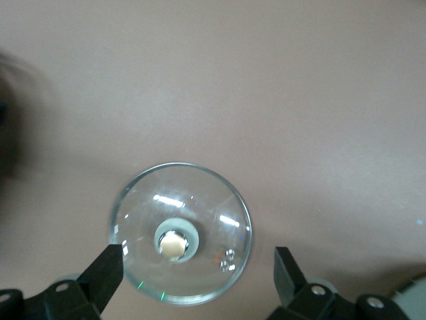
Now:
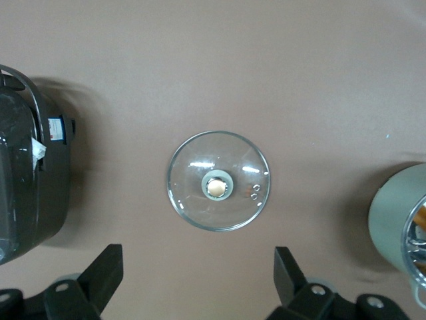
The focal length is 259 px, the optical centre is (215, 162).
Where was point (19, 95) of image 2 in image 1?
out of view
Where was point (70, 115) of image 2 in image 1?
[3, 100]
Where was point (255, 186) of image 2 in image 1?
[228, 252]
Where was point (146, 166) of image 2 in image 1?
[89, 189]
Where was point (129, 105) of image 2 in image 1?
[85, 103]
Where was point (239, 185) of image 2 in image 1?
[208, 244]
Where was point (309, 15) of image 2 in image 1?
[345, 42]
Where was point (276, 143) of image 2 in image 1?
[269, 198]
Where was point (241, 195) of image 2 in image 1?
[208, 258]
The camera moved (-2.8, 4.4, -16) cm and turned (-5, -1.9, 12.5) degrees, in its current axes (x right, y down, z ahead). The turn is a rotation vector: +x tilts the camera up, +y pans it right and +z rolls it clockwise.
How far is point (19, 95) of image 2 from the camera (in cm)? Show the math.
In image 1: out of view, so can't triangulate
Estimated depth ≈ 46.9 cm
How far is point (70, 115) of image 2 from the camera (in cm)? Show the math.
In image 1: (3, 100)
Lens distortion: small
With the camera's turn undone = (3, 100) rotated by (5, 1.9, -12.5) degrees = (3, 124)
Parallax in x = 3 − 70 = -67 px
Pixels from centre = 3 − 215 = -212 px
Depth = (focal length × move right − pixels from centre × move ahead) ÷ parallax = (259 × (-2.8) − (-212) × (-16)) ÷ (-67) = (-725.2 − 3392) ÷ (-67) = -4117.2 ÷ (-67) = 61.5 cm
